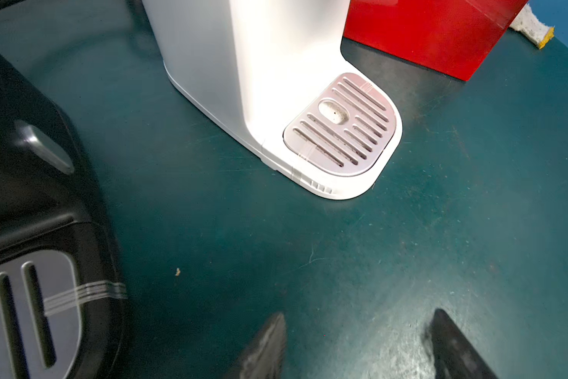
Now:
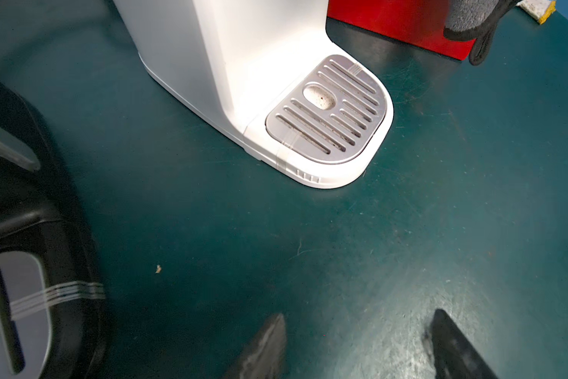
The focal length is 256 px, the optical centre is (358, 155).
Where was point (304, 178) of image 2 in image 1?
[318, 189]
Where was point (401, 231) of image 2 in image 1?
[408, 243]
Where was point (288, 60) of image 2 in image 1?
[306, 77]
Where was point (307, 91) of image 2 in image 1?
[322, 106]
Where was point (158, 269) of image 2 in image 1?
[177, 272]
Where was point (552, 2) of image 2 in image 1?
[551, 29]
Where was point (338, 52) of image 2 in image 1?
[351, 70]
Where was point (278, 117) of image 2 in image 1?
[295, 130]
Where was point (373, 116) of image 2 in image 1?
[384, 132]
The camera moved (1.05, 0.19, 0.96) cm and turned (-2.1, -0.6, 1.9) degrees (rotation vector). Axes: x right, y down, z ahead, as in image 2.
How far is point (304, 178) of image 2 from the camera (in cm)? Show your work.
Match in image 1: (318, 189)
Lens distortion: small
With the camera's turn undone = (318, 189) rotated by (2.1, 0.6, -1.9) degrees = (322, 181)
Parallax in x = 322 - 304 = 18 px
Pixels from centre = 322 - 358 = -36 px
Depth = (focal length * move right - pixels from centre * move ahead) / parallax = (256 * 1.05 - (-36) * 0.96) / 18 = (268.8 - (-34.56)) / 18 = 303.36 / 18 = 16.9 cm
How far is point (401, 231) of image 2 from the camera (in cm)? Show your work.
Match in image 1: (408, 243)
Lens distortion: small, but non-square pixels can throw off triangulation
Estimated depth ≈ 19.1 cm
